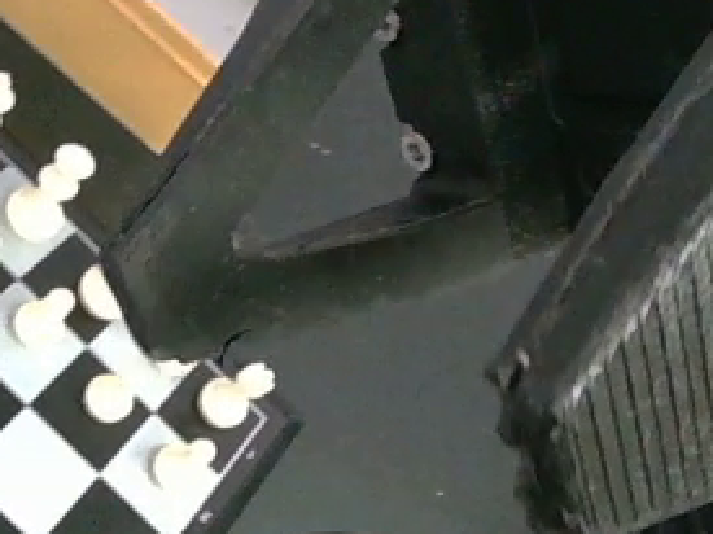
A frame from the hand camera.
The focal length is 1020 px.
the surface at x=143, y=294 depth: 10.7 cm
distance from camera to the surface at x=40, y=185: 35.6 cm
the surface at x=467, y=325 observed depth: 49.1 cm
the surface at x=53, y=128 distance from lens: 39.2 cm
